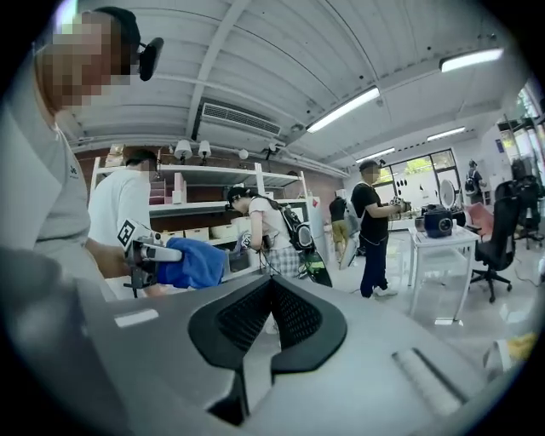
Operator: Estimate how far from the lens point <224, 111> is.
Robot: ~4.6 ft
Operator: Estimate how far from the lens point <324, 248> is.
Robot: ~8.6 ft
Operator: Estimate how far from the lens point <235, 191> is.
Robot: ~3.8 ft
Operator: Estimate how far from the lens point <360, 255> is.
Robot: ~8.7 ft
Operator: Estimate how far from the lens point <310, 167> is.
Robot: ~11.4 ft
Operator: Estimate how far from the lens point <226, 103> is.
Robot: ~4.9 ft
